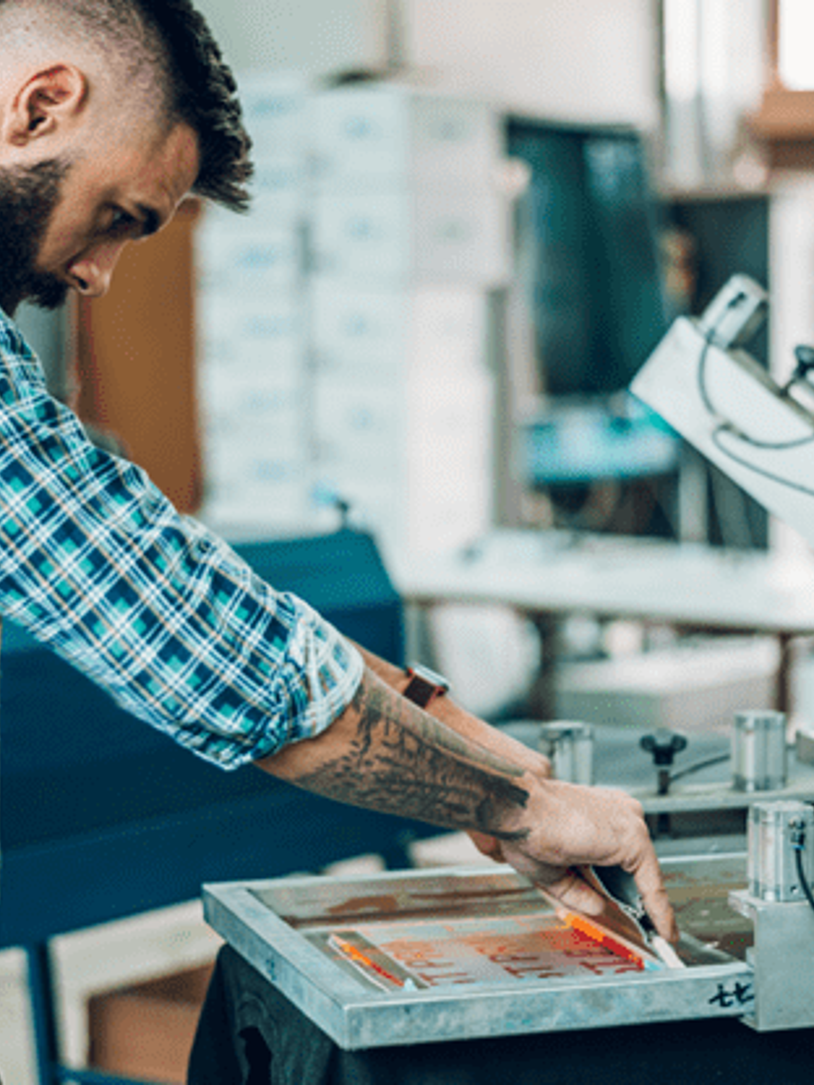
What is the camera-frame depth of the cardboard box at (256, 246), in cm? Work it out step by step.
Opposite edges: (197, 250), (302, 251)
True size across the line of sight ≈ 29.2 cm
Size in pixels = √((302 − 197)² + (251 − 250)²) = 105 px
Focal length ≈ 1750 px
Distance from the camera = focal length × true size / size in pixels = 1750 × 29.2 / 105 = 486.7 cm
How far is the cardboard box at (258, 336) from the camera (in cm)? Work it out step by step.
Opposite edges: (197, 331), (305, 331)
True size across the line of sight ≈ 30.1 cm
Size in pixels = 305 − 197 = 108 px
Distance from the camera = focal length × true size / size in pixels = 1750 × 30.1 / 108 = 487.7 cm
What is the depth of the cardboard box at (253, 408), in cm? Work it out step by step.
Opposite edges: (200, 404), (306, 404)
True size across the line of sight ≈ 29.8 cm
Size in pixels = 306 − 200 = 106 px
Distance from the camera = focal length × true size / size in pixels = 1750 × 29.8 / 106 = 492.0 cm
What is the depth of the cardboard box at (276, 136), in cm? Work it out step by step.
Opposite edges: (274, 79), (286, 193)
True size across the line of sight ≈ 32.0 cm
Size in pixels = √((286 − 274)² + (193 − 79)²) = 115 px
Distance from the camera = focal length × true size / size in pixels = 1750 × 32.0 / 115 = 487.0 cm
